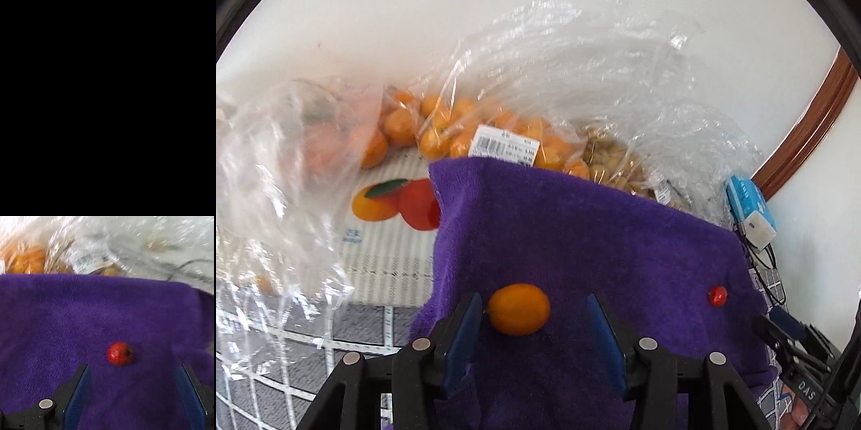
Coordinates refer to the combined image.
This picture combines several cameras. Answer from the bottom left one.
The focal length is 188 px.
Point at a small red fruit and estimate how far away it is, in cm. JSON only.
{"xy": [120, 353], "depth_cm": 16.3}
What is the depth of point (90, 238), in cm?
23.9
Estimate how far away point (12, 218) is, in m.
0.24
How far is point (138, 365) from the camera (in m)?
0.17
